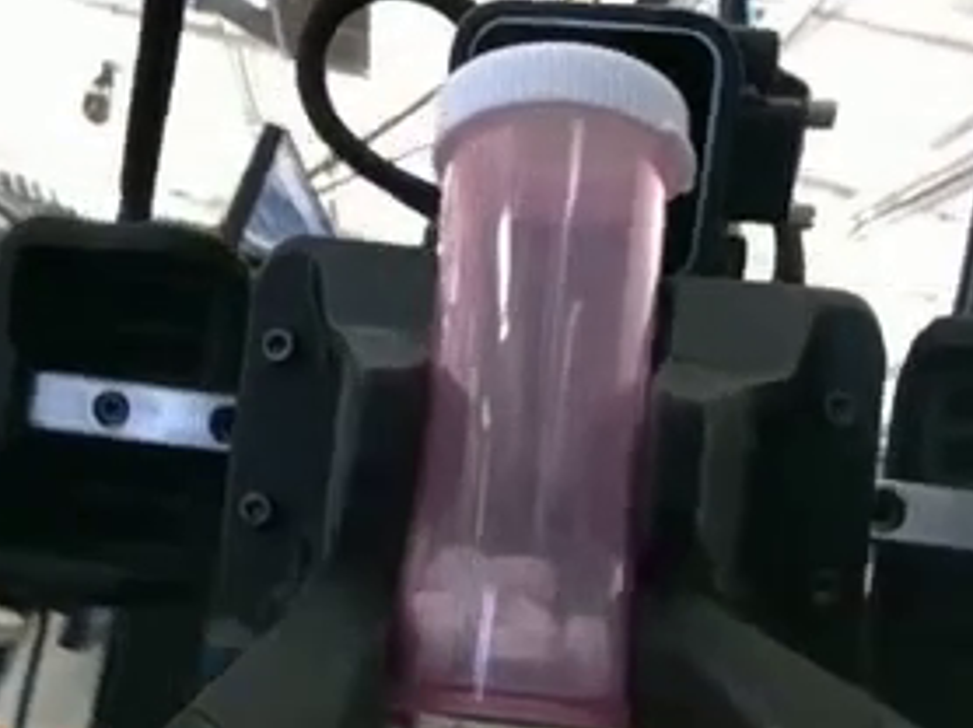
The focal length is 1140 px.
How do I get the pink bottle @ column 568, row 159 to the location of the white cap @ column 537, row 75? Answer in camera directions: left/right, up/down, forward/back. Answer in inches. 0.1 left, 0.3 up, 0.0 forward
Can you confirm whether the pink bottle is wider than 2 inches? no
